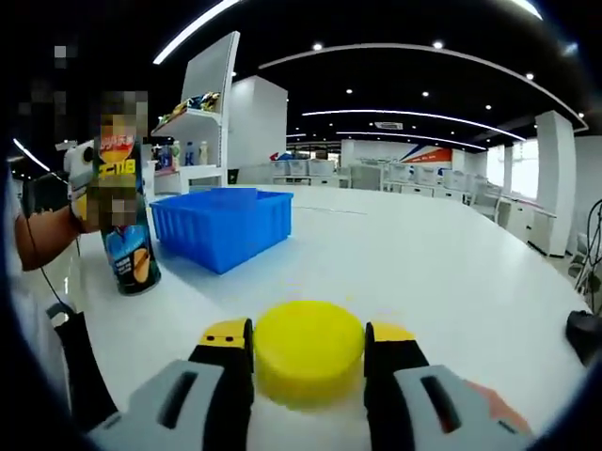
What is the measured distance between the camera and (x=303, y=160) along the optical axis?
2.699m

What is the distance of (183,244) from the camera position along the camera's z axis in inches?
9.26

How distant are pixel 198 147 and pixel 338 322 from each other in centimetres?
155.7

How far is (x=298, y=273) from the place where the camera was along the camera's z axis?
0.735 feet

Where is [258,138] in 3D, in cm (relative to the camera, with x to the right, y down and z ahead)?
(-85.4, -141.7, 288.5)

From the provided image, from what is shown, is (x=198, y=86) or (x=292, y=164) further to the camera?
(x=292, y=164)

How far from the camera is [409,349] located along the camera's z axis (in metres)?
0.068

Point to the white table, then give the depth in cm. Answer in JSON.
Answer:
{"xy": [422, 263], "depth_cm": 24.0}

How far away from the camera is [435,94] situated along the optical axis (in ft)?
9.467

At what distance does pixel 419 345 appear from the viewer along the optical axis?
113mm

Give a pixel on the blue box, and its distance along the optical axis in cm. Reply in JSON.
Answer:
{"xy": [226, 225], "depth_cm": 20.5}

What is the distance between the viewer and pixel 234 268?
23.0 cm

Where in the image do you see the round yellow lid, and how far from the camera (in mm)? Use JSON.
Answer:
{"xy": [308, 363], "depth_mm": 72}

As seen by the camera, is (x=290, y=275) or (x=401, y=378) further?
(x=290, y=275)

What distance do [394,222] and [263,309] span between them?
0.380 metres

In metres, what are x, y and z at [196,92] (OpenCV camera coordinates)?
(-0.985, -1.148, 1.187)

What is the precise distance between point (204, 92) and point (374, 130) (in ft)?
16.859

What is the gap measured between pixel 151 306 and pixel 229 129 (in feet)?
10.730

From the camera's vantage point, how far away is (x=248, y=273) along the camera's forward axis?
0.220 meters

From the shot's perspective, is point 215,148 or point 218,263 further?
point 215,148
